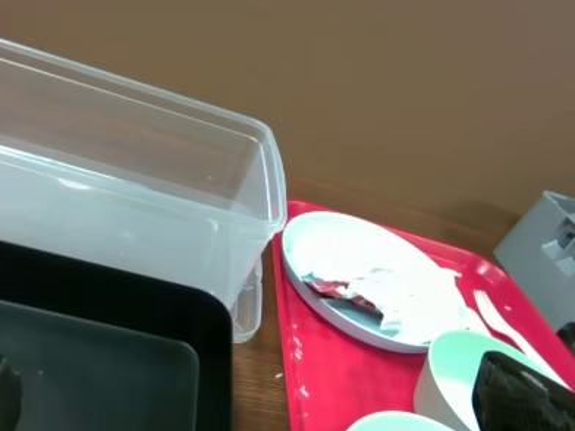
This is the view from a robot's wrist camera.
**Say the depth of the spot at (223, 245). Reply in plain English.**
I'd say 12.1 in.

**Say the depth of the spot at (43, 301). Reply in plain English.**
I'd say 11.4 in.

**Say the depth of the spot at (30, 327). Reply in plain English.**
I'd say 10.9 in.

**Say the depth of the spot at (110, 63). Reply in plain English.**
I'd say 21.3 in.

**Say the depth of the spot at (35, 421). Reply in plain English.**
I'd say 9.2 in.

